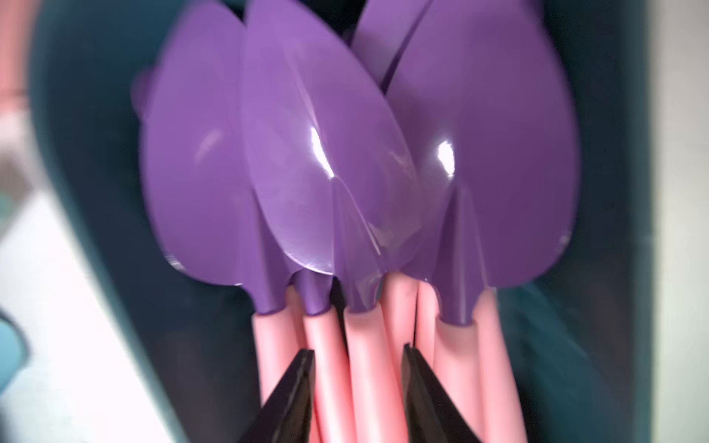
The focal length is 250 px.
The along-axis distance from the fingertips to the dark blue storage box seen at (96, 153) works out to 19 millimetres.
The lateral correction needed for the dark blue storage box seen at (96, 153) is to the left.
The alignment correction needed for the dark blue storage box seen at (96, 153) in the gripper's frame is 87 millimetres to the left and 69 millimetres up.
